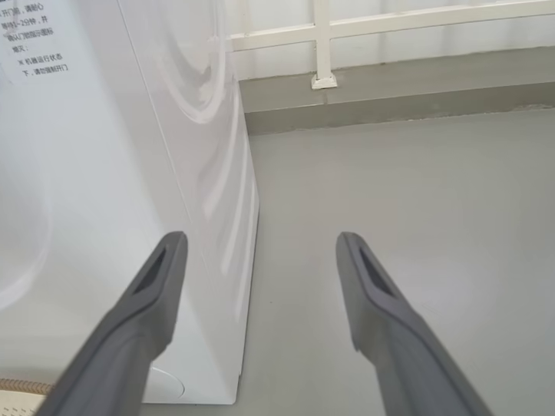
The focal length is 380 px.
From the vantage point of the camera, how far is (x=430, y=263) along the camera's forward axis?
68.7 cm

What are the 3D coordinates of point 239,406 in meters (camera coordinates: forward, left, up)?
(0.517, 0.055, -0.278)

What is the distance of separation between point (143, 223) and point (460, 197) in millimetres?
720

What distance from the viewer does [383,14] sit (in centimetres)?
114.3

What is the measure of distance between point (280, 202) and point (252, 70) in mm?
623

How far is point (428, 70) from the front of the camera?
47.83 inches

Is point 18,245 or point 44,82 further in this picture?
point 18,245

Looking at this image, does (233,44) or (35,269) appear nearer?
(35,269)

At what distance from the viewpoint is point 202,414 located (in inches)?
20.19

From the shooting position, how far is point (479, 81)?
1092mm

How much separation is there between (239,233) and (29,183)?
1.154 feet

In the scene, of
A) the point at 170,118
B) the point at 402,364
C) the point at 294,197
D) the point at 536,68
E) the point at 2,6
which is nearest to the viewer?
the point at 402,364

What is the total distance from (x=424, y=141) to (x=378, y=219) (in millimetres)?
343

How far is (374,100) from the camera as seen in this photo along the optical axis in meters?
1.091

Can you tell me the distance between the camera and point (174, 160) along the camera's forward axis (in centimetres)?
32.7

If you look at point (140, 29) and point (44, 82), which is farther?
point (140, 29)

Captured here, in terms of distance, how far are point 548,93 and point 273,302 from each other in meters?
0.958

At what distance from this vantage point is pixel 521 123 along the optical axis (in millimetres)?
1023

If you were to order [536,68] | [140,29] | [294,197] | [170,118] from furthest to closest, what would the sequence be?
1. [536,68]
2. [294,197]
3. [170,118]
4. [140,29]

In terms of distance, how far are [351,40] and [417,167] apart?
1.931 feet

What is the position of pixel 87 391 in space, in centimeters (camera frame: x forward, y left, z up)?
(6.0, 3.2, -3.1)

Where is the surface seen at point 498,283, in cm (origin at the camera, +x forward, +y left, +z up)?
(63.7, -36.1, -12.5)

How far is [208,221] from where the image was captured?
42.2cm
